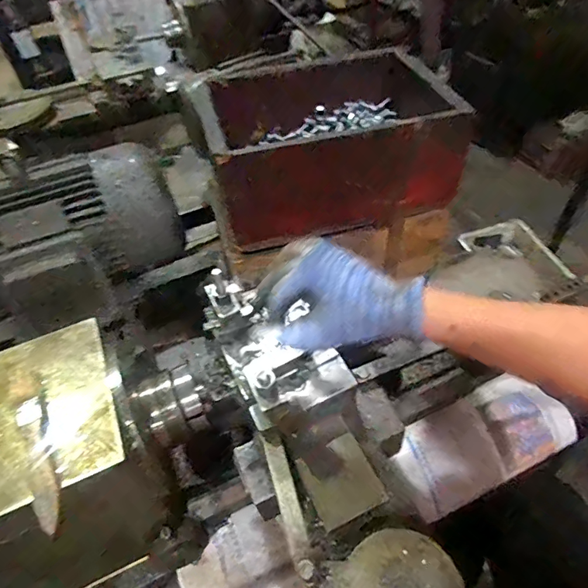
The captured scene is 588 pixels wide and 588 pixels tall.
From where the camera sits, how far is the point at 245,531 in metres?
0.540

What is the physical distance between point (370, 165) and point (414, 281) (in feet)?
0.983

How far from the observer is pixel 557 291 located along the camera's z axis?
0.589 metres

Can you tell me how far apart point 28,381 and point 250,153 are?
1.133ft

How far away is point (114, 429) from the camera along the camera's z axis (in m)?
0.356

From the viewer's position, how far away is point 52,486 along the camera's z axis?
0.325 meters

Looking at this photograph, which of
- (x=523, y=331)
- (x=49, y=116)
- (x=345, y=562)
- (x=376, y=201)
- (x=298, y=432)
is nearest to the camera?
(x=523, y=331)

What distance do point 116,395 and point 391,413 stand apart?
11.66 inches

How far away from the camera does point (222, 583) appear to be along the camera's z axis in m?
0.532

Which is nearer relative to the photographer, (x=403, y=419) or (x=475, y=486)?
(x=403, y=419)

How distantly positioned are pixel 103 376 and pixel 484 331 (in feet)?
1.035

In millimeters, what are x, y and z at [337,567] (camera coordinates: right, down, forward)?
(38, 241, 400)

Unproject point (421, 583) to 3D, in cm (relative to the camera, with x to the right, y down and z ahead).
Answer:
(10.6, 24.1, 37.8)

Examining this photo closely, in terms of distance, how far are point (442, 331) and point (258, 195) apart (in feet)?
1.090

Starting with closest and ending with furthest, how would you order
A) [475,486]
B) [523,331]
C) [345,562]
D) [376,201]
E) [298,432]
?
[523,331] → [345,562] → [298,432] → [475,486] → [376,201]

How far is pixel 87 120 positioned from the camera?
117.6cm

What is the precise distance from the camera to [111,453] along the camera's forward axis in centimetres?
34.3

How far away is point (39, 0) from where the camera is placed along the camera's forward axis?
228.0 centimetres

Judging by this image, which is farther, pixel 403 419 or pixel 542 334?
pixel 403 419

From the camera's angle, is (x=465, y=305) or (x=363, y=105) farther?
(x=363, y=105)

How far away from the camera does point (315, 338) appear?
0.352 meters

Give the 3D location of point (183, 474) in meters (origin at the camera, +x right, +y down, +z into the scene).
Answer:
(-0.130, 0.213, 0.535)

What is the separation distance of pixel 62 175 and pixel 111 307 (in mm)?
193
